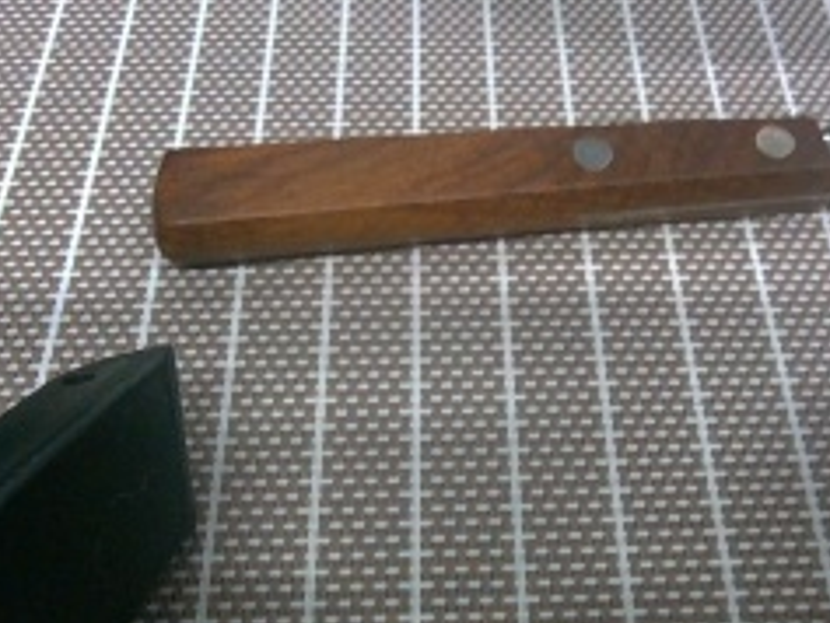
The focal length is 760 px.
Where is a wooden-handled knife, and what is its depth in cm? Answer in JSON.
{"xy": [271, 201], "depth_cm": 10.4}
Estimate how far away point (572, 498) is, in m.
0.098
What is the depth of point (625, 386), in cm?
10.6
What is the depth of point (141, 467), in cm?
7.5
